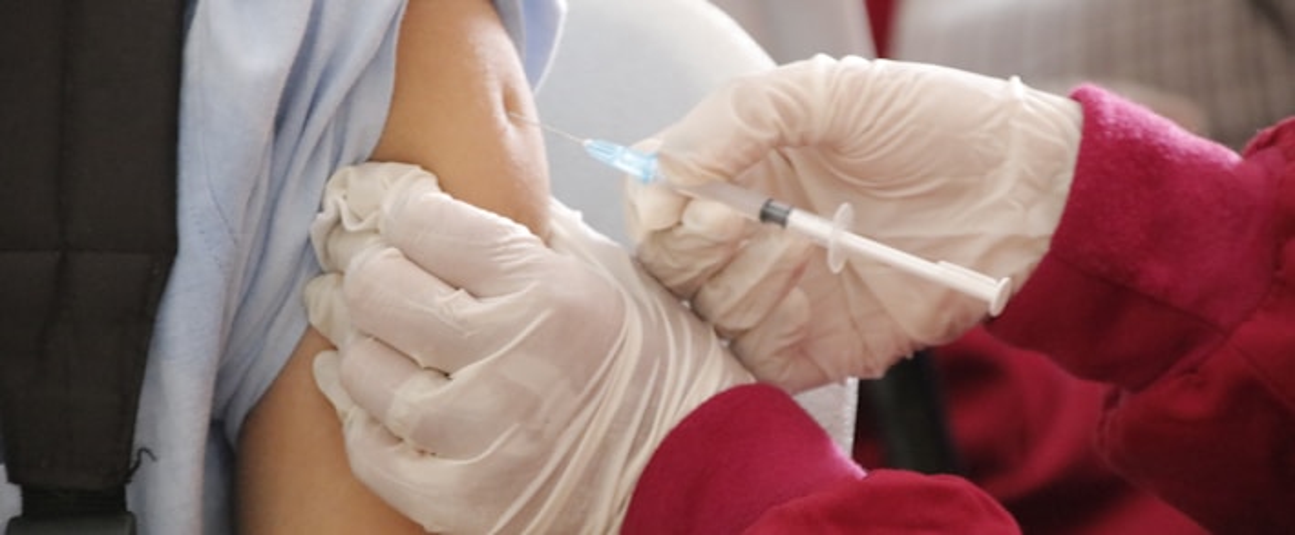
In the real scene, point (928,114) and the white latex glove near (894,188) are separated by 27 millimeters, point to point.
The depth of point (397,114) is 548 millimeters.
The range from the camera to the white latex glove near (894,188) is 585 millimeters.
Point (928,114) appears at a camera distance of 568 millimeters.
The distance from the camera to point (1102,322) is 588 millimeters.
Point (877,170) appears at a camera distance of 576 millimeters.
